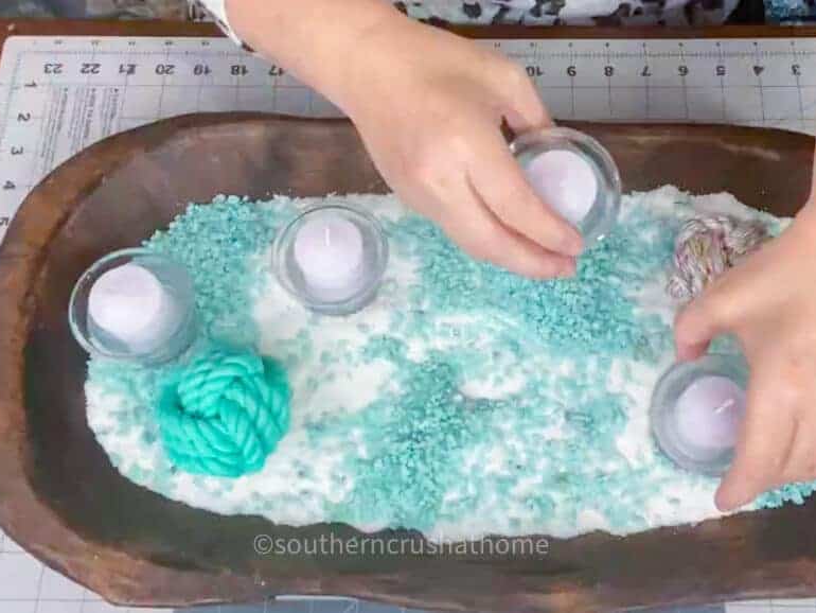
- Let me know whether the white candle near [132, 308] exceeds 20 millimetres in width. Reply YES or NO.
- YES
- In the real world, how wide is the glass votive candle holder near [134, 308]? No need to be exact.
- About 71 millimetres
- Width of the teal rope knot ball please. No need to be exact.
- About 79 millimetres
